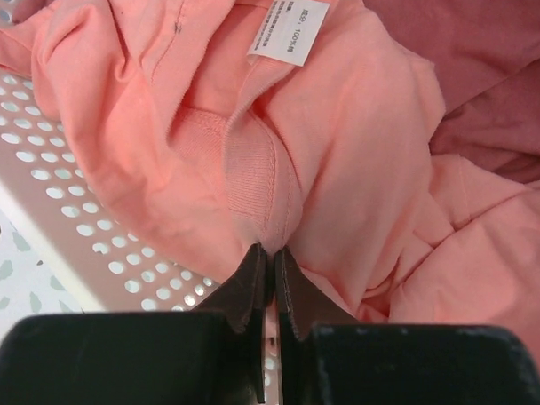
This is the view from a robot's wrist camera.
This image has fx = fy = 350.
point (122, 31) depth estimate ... 15.8cm
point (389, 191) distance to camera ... 14.1cm
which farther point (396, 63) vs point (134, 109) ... point (134, 109)
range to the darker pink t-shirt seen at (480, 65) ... 16.2cm
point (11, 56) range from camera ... 19.5cm
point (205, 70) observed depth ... 14.4cm
